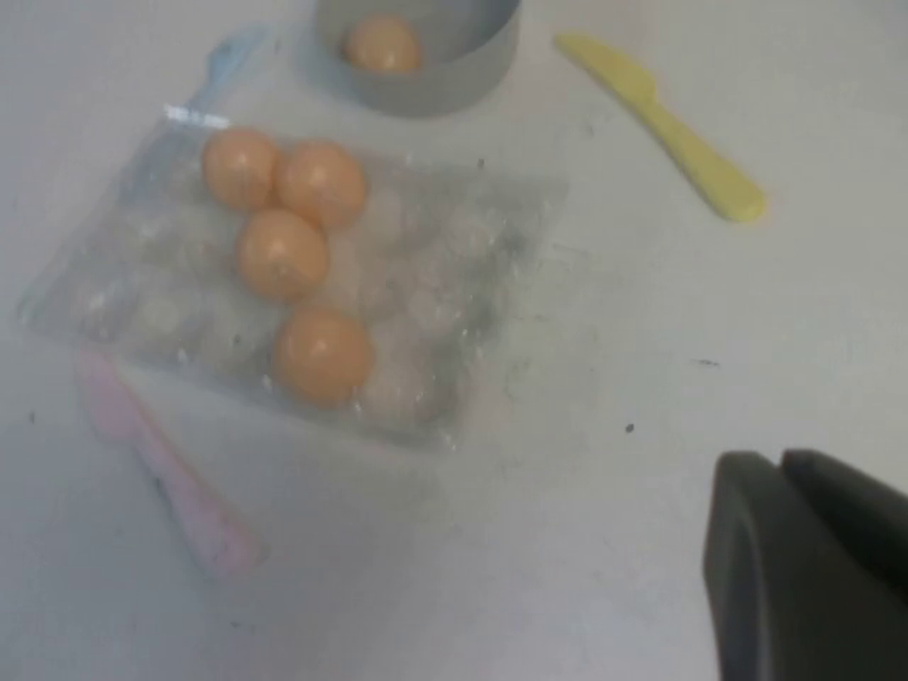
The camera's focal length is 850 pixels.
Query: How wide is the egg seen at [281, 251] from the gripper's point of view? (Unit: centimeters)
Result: 4.5 centimetres
